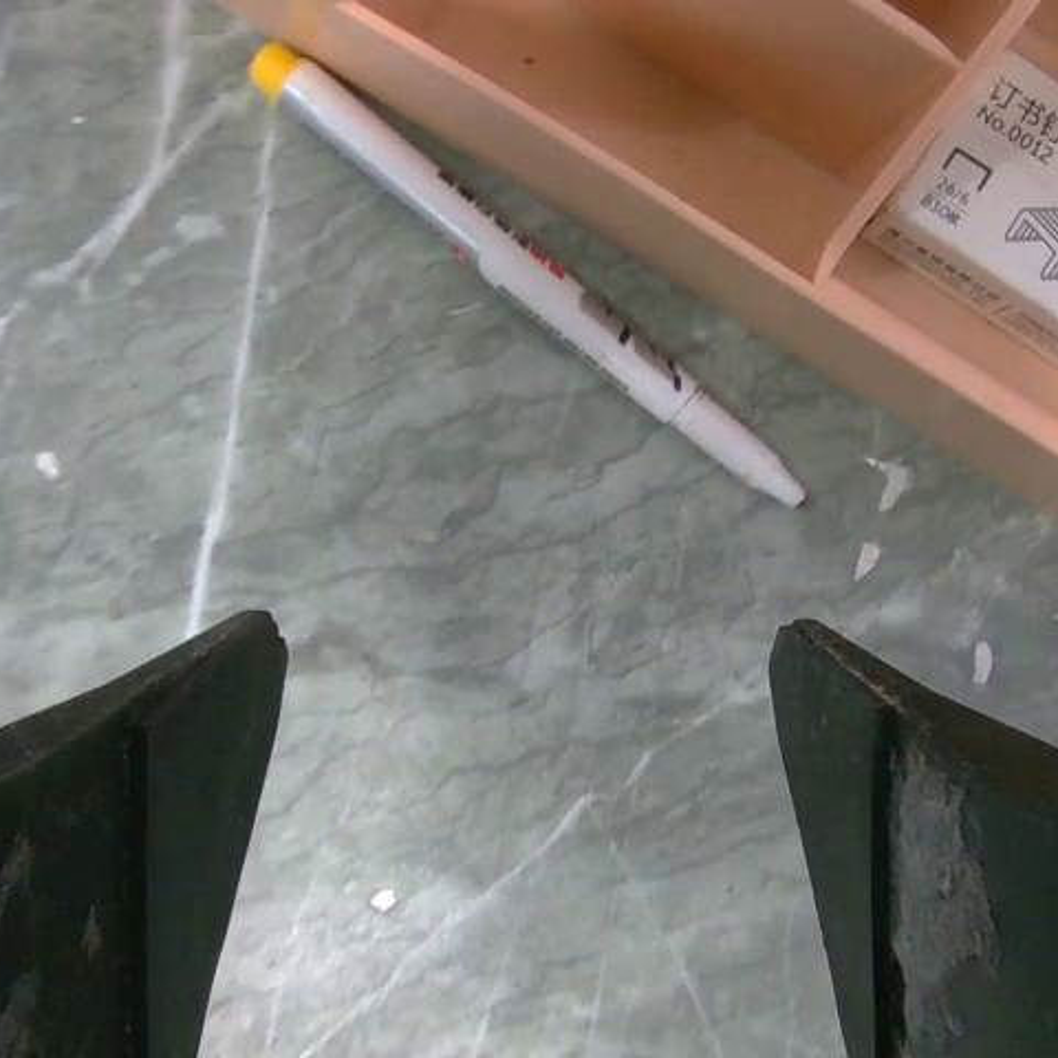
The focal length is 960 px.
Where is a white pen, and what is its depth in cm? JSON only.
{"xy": [523, 274], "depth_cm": 17.5}
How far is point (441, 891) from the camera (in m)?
0.192
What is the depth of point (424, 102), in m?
0.162
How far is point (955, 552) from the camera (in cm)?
19.0
